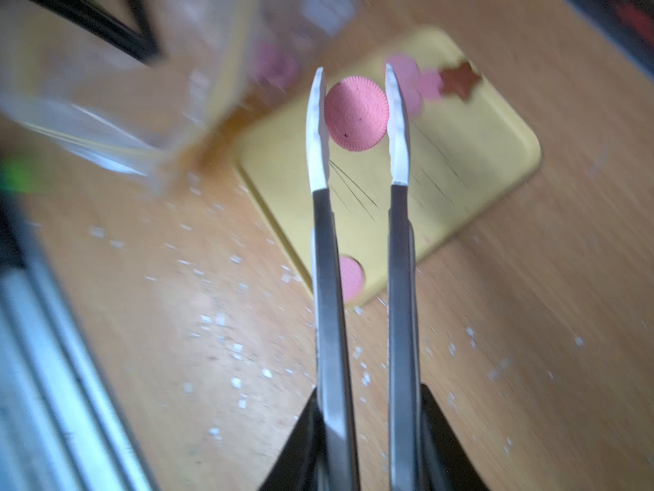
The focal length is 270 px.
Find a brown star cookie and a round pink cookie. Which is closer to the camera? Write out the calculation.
Brown star cookie: pixel (459, 77), depth ≈ 34.3 cm
Round pink cookie: pixel (352, 277), depth ≈ 28.6 cm
Comparison: 28.6 < 34.3
Answer: round pink cookie
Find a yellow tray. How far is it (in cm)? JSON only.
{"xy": [475, 147], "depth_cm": 32.7}
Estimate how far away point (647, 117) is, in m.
0.348
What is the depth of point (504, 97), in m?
0.349
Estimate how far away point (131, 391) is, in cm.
25.7
